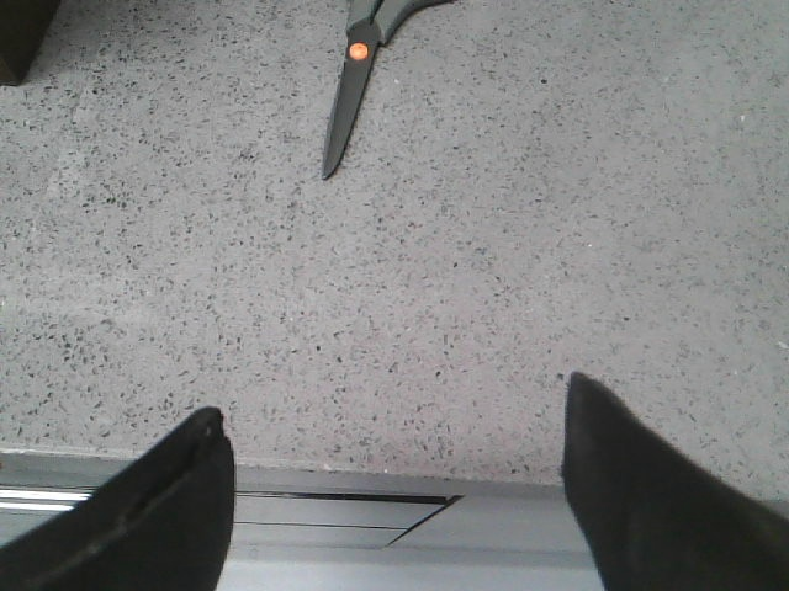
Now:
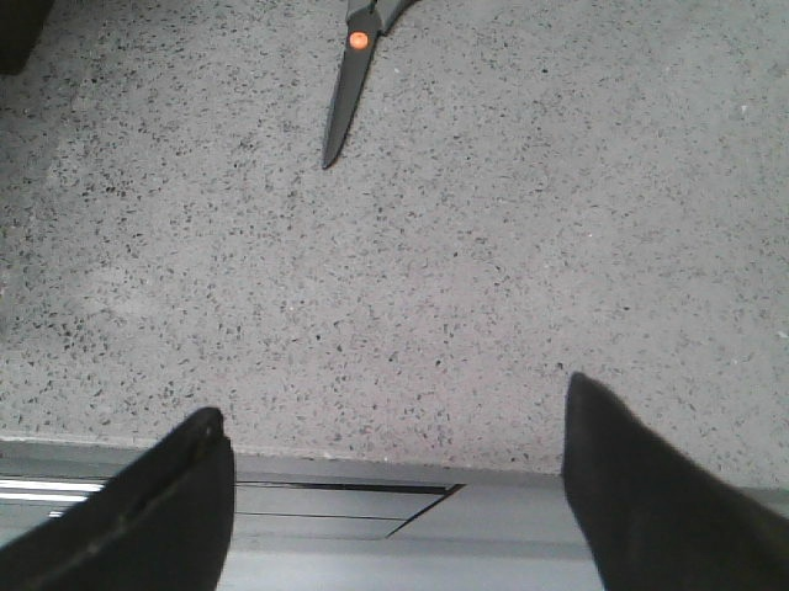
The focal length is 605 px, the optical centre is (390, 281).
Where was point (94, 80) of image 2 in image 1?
[95, 91]
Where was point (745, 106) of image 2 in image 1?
[743, 116]
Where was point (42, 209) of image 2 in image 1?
[42, 221]
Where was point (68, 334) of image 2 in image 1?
[68, 345]
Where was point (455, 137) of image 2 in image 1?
[455, 147]
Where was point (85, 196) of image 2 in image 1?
[86, 207]
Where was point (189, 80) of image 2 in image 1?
[189, 91]
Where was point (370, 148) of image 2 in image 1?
[370, 158]
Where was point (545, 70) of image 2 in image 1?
[544, 81]
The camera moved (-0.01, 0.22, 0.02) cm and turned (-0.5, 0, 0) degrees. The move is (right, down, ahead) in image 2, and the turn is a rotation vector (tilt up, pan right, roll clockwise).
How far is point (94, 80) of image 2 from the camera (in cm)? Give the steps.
Match in image 1: (95, 91)
Lens distortion: small
Without the rotation = (95, 91) rotated by (0.5, 0, 0) degrees = (94, 85)
Shift in y = 85 - 80 = 5 px, too small to triangulate
Estimated depth ≈ 29.8 cm
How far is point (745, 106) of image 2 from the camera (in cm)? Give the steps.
Match in image 1: (743, 116)
Lens distortion: small
Without the rotation = (743, 116) rotated by (0.5, 0, 0) degrees = (744, 110)
Shift in y = 110 - 106 = 4 px, too small to triangulate
Estimated depth ≈ 34.2 cm
